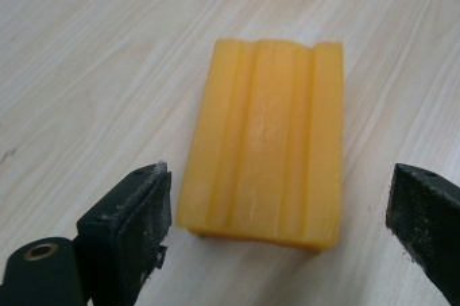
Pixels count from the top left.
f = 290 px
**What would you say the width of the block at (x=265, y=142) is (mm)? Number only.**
69

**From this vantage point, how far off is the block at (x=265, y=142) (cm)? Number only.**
13.8

